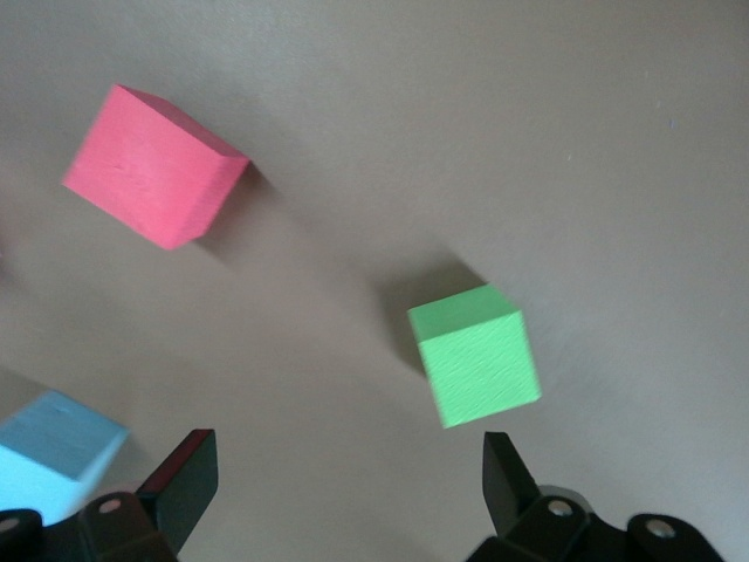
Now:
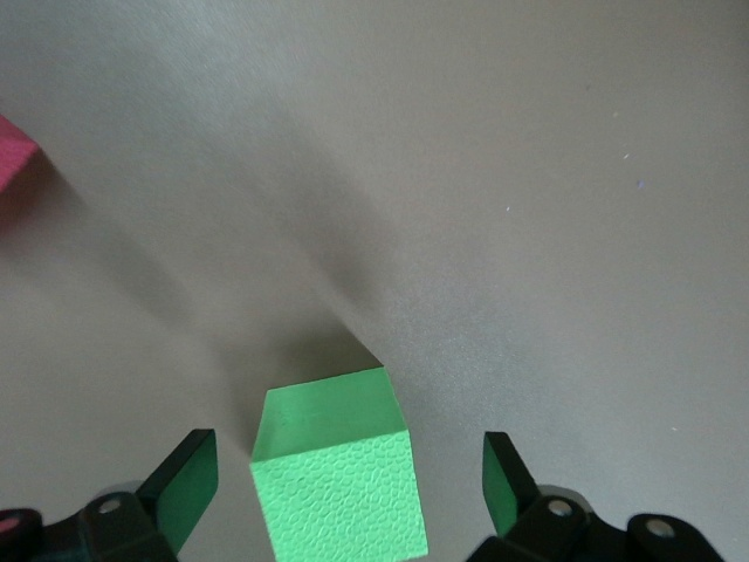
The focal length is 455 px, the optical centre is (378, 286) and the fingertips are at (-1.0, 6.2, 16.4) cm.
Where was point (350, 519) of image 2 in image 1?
[486, 376]
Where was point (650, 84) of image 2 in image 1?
[671, 47]
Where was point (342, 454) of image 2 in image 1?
[476, 332]
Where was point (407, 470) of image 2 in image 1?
[521, 339]
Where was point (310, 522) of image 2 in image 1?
[460, 380]
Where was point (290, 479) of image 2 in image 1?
[444, 351]
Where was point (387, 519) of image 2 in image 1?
[511, 374]
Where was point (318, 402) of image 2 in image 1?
[451, 307]
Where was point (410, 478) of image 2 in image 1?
[523, 345]
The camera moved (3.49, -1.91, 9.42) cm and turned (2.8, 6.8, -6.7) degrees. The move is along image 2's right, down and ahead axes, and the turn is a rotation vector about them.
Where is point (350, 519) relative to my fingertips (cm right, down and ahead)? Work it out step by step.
Match in image 1: (486, 376)
Lens distortion: small
With the camera's turn undone = (486, 376) rotated by (-2.8, -6.8, 6.7) degrees = (419, 406)
Parallax in y = 406 - 519 = -113 px
Pixels from centre = 406 - 286 = 120 px
Depth = (focal length × move down - pixels from centre × move ahead) / parallax = (455 × (-1.91) - 120 × 9.42) / (-113) = (-869.05 - 1130.4) / (-113) = -1999.45 / (-113) = 17.7 cm
Right of the camera = (x - centre x) × depth / focal length = (350 - 378) × 17.7 / 455 = -1.1 cm
Down from the camera = (y - centre y) × depth / focal length = (519 - 286) × 17.7 / 455 = 9.1 cm
From the fingertips = (right, down, depth) - fingertips = (-1.1, 9.1, 17.7) - (-1.0, 6.2, 16.4) = (-0.1, 2.9, 1.3) cm
If I closed now, would that point be between the fingertips? no
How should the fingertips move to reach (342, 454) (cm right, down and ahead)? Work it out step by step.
Match in image 1: (476, 332)
Lens distortion: small
With the camera's turn undone = (476, 332) rotated by (-2.8, -6.8, 6.7) degrees = (414, 361)
Parallax in y = 361 - 454 = -93 px
Pixels from centre = 361 - 286 = 75 px
Depth = (focal length × move down - pixels from centre × move ahead) / parallax = (455 × (-1.91) - 75 × 9.42) / (-93) = (-869.05 - 706.5) / (-93) = -1575.55 / (-93) = 16.9 cm
Right of the camera = (x - centre x) × depth / focal length = (342 - 378) × 16.9 / 455 = -1.3 cm
Down from the camera = (y - centre y) × depth / focal length = (454 - 286) × 16.9 / 455 = 6.2 cm
From the fingertips = (right, down, depth) - fingertips = (-1.3, 6.2, 16.9) - (-1.0, 6.2, 16.4) = (-0.3, 0.0, 0.5) cm
If I closed now, would that point be between the fingertips? maybe
